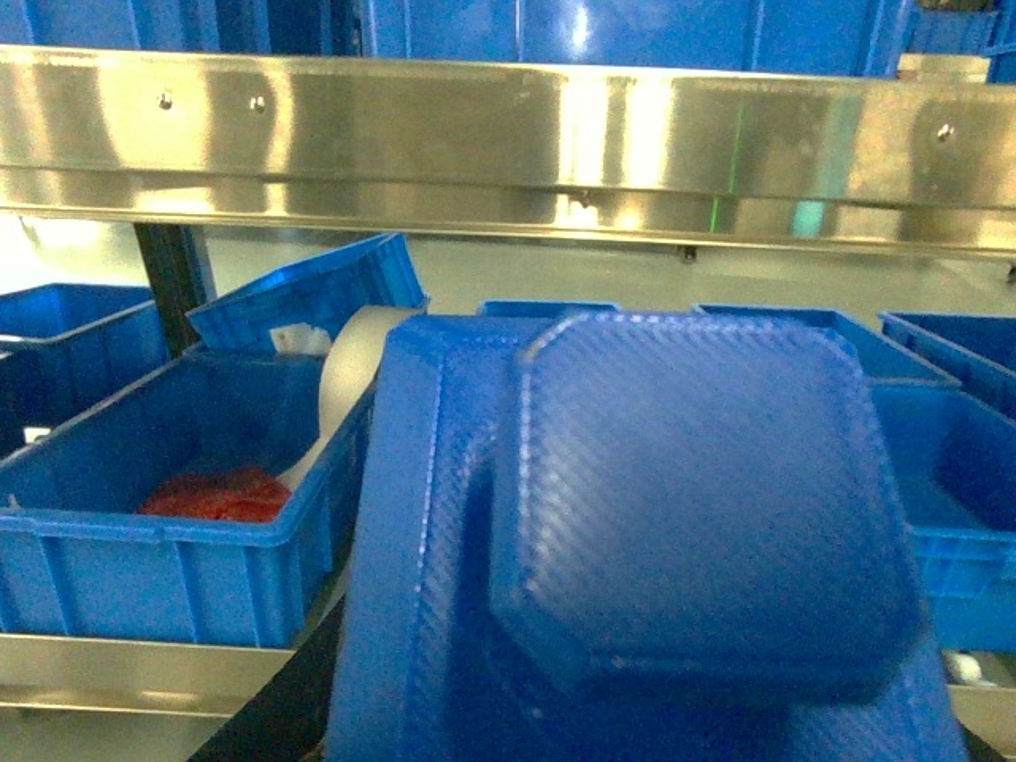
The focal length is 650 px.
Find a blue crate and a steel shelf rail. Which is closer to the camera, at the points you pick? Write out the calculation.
Blue crate: at (319, 292), depth ~ 104.7 cm
Steel shelf rail: at (143, 123), depth ~ 38.3 cm
Compare the depths: 38.3 < 104.7
Closer: steel shelf rail
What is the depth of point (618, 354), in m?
0.072
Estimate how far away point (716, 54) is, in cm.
37.6
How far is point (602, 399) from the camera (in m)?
0.069
